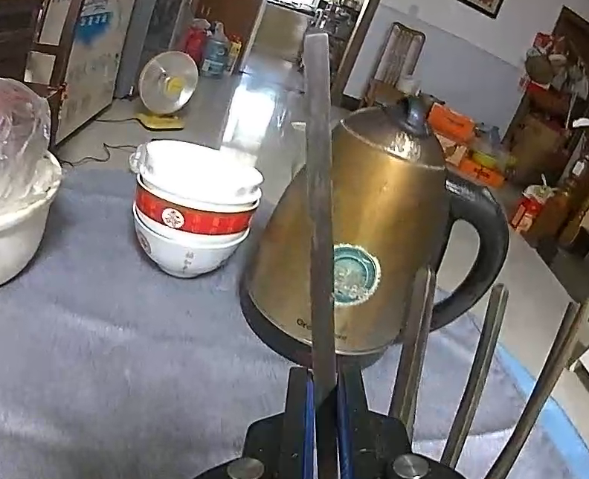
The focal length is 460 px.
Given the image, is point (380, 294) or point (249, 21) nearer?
point (380, 294)

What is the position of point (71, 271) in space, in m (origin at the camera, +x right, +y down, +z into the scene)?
(-0.208, 0.028, 0.389)

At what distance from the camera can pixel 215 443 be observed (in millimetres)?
293

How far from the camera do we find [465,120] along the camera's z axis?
3.898 meters

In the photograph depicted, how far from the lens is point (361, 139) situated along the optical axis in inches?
13.29

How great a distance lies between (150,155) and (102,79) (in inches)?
81.45

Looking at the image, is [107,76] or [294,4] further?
[294,4]

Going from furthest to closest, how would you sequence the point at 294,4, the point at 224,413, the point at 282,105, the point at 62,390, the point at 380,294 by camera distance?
the point at 294,4, the point at 282,105, the point at 380,294, the point at 224,413, the point at 62,390

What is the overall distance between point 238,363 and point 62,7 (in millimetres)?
1356

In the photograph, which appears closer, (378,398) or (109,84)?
(378,398)

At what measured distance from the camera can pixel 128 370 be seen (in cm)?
32.1

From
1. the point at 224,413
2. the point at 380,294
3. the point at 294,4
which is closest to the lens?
the point at 224,413

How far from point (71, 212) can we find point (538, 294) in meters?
2.393

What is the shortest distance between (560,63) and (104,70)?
174.39 inches

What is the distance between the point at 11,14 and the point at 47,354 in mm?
580

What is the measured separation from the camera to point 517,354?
166.4cm

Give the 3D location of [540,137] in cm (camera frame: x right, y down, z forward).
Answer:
(250.3, -107.9, 412.7)

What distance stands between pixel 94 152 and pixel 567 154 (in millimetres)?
4176

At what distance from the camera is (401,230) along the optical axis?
0.341 meters

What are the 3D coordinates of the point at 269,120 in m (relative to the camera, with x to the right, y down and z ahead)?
(-0.189, -0.888, 3.321)

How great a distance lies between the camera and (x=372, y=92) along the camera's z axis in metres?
4.243

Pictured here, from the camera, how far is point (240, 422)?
31.7 centimetres

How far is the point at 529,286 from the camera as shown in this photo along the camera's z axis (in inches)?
90.08
